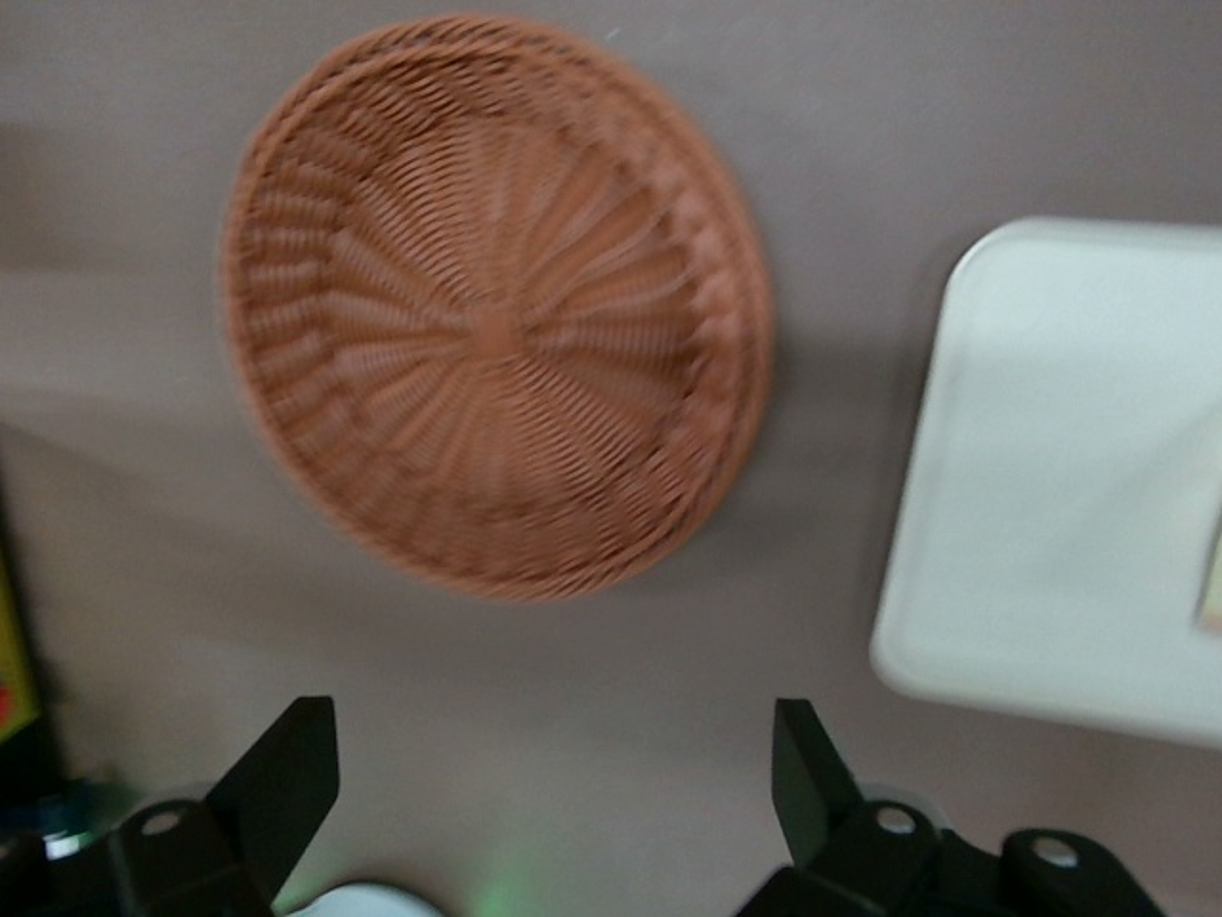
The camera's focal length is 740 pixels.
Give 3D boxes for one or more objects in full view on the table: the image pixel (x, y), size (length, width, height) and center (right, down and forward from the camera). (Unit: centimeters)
1. brown wicker basket: [497, 304], [28.0, 27.8, 5.7], [-6.1, -6.7, 39.8] cm

